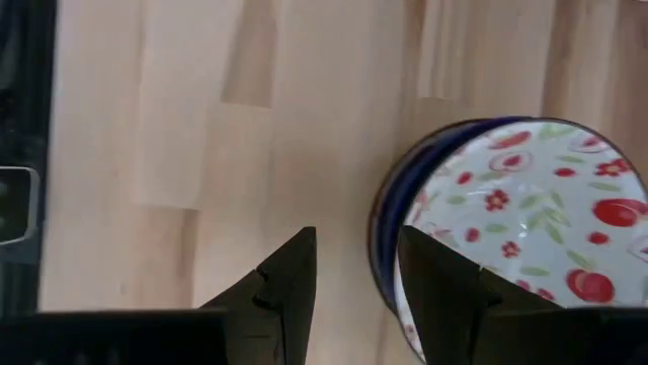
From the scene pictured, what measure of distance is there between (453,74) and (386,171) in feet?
0.259

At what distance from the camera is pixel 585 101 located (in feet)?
0.739

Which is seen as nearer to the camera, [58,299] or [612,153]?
[612,153]

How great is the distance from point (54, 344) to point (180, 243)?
187 millimetres

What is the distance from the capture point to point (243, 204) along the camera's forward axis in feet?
0.692

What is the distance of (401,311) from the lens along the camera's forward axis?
0.414 ft

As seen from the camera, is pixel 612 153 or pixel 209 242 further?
pixel 209 242

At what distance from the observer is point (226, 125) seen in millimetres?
208

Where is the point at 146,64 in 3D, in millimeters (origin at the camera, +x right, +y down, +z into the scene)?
(-115, -74, 204)

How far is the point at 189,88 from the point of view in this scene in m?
0.206

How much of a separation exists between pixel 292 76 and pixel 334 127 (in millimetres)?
42

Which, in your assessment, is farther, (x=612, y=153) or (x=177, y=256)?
(x=177, y=256)

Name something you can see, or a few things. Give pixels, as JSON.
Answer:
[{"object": "floral bowl", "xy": [516, 212]}]

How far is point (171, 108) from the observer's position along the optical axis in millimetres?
206

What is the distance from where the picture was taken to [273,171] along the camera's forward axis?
212mm

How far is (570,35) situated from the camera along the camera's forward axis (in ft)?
0.730

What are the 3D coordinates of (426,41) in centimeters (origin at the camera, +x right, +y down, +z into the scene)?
(6.5, -9.4, 21.6)

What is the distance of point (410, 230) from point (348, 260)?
0.124 metres
